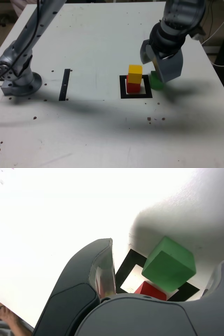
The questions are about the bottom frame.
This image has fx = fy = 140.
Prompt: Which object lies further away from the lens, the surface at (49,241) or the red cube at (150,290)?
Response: the surface at (49,241)

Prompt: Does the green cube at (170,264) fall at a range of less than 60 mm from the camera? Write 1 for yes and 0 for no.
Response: 0

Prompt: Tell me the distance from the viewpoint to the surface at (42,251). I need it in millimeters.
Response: approx. 282 mm

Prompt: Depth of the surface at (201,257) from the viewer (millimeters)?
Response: approx. 160 mm

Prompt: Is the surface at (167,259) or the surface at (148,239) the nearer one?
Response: the surface at (167,259)

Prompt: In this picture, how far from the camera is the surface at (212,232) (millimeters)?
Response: approx. 143 mm

